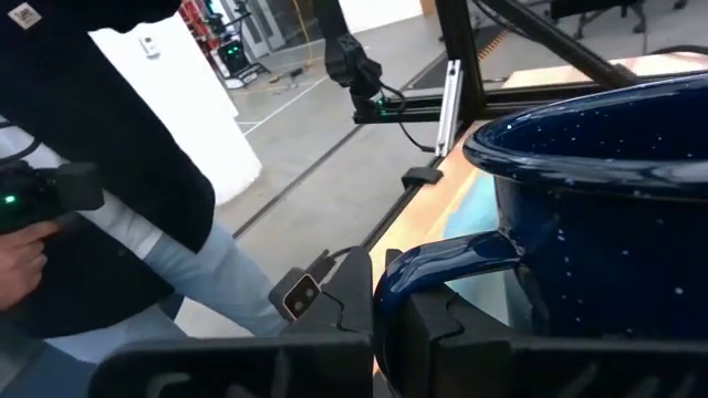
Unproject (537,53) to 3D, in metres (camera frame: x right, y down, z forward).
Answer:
(1.479, -1.189, 2.856)

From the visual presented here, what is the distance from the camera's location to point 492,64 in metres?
3.010

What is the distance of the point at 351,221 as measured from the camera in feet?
6.891

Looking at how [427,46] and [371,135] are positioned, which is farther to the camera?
[427,46]

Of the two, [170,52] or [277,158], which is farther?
[277,158]

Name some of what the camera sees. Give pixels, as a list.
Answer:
- mug [603,210]

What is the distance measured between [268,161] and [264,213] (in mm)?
808

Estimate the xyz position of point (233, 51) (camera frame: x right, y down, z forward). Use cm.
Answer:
(-174.0, -224.5, 533.1)

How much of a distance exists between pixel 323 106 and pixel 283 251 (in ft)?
7.166

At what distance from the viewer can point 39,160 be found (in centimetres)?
53.1

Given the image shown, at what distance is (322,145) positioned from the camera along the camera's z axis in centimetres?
307.7

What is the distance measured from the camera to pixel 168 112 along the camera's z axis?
2.400 metres

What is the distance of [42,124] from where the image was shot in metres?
0.527

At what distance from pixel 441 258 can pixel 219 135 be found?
2.879 metres

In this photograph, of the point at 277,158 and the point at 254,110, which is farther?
the point at 254,110

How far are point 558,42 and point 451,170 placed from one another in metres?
0.218

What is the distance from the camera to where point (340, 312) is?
0.222 feet

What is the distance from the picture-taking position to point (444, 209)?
0.462 meters
